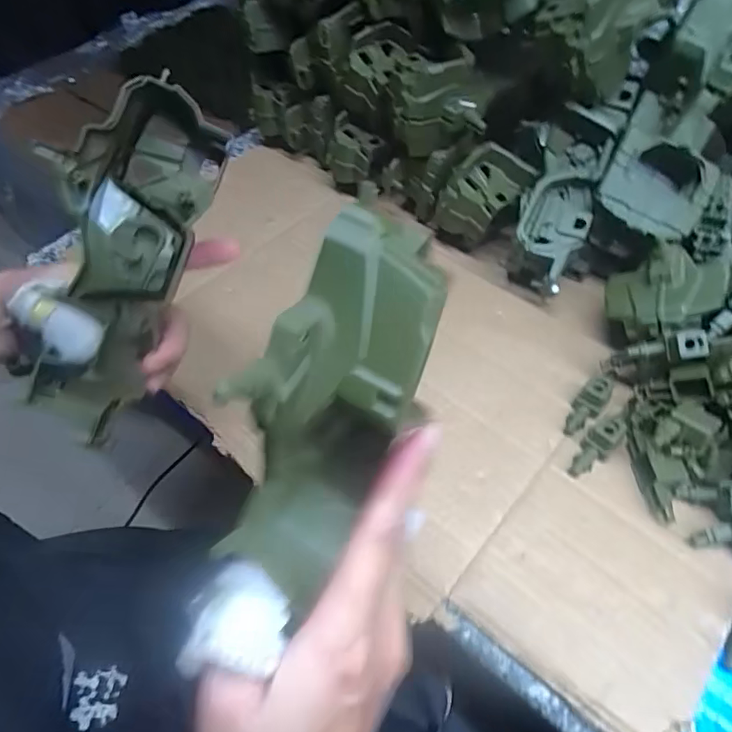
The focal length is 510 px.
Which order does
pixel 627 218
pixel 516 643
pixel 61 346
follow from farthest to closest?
pixel 627 218
pixel 516 643
pixel 61 346

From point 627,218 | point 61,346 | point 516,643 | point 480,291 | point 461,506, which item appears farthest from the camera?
point 480,291

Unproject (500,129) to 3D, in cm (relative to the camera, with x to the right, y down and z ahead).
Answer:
(12.2, -21.6, 46.5)

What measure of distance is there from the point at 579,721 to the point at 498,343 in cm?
25.6

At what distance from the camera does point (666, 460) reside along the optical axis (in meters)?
0.334

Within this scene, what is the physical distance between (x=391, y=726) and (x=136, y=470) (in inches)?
33.05

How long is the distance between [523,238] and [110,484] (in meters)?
0.961

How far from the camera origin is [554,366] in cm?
40.1

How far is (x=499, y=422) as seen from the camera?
1.241 feet

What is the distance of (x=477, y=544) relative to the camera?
12.81 inches

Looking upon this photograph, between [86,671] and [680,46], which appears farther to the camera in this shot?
[680,46]

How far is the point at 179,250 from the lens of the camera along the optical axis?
0.279m

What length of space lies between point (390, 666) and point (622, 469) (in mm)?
251

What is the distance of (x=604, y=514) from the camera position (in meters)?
0.338

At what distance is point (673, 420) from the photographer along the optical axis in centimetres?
32.9

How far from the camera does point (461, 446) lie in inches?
14.37

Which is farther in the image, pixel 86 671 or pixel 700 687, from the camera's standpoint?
pixel 86 671

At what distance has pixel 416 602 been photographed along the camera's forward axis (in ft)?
0.990

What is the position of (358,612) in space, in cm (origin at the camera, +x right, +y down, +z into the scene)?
(-0.2, 7.8, 16.1)

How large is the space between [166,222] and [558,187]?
0.303 m

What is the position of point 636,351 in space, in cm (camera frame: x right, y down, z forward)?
(18.9, -1.0, 35.7)

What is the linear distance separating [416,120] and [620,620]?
38.7 cm

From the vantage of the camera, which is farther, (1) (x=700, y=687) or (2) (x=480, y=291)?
(2) (x=480, y=291)
